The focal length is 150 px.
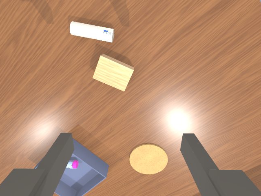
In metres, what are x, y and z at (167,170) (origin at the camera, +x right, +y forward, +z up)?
(0.089, 0.372, -0.176)

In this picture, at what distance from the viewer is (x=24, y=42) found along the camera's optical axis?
0.272 metres

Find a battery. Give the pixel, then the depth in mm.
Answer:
(91,31), 242 mm

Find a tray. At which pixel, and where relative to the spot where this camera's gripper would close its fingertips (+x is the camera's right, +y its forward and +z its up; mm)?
(82, 174), offset (-122, 242, -157)

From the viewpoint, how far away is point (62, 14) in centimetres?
25.3

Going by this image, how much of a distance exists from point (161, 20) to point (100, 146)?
291 mm

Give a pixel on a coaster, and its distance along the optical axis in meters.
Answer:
[148,159], 0.356 meters

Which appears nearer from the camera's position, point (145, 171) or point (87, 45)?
point (87, 45)

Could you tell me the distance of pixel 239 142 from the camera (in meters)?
0.335

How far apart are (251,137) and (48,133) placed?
448 mm

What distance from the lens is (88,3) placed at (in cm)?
24.6

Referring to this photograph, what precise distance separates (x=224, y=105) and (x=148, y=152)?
18.5 cm

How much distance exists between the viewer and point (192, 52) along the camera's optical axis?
0.884 ft

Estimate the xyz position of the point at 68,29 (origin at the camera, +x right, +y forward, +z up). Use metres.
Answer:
(-0.109, 0.261, 0.120)

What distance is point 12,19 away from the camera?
0.258 meters

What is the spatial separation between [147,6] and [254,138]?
13.46 inches

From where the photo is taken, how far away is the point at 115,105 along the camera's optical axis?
0.313 meters

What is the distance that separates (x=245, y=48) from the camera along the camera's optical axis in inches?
10.41

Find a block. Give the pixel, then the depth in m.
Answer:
[112,72], 0.260 m

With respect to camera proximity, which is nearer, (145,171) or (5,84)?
(5,84)
